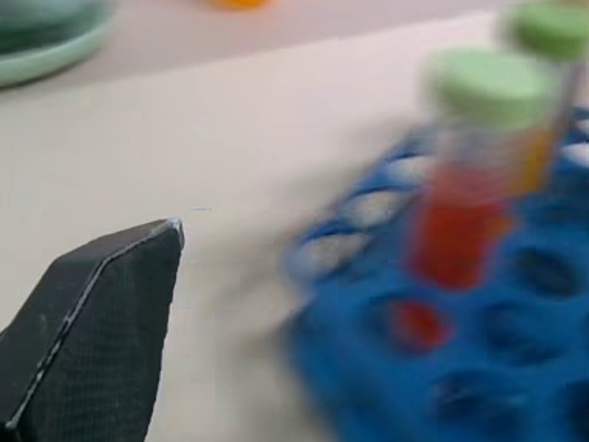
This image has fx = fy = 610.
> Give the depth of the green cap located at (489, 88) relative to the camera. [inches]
about 6.3 in
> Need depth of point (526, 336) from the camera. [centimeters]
about 19.6 cm
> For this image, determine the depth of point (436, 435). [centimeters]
about 16.0 cm
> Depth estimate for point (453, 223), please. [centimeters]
about 18.8 cm
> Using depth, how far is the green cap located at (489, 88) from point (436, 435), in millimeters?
about 93 mm
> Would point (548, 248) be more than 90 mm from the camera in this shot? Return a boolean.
true
